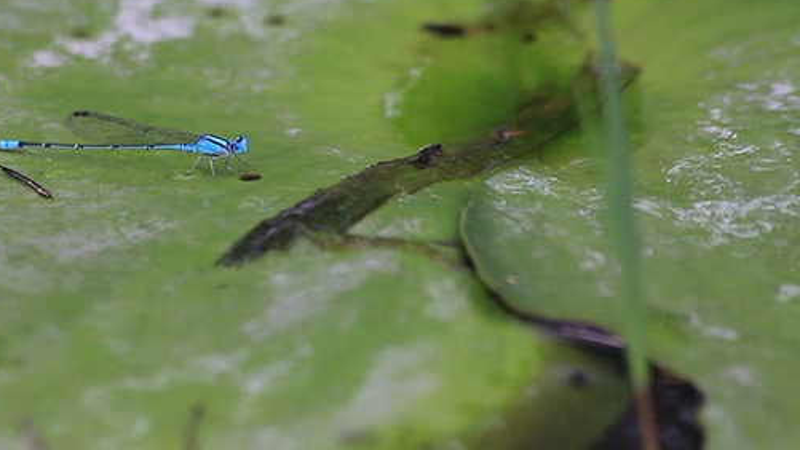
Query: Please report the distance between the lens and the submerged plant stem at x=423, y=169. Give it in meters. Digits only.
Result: 0.207
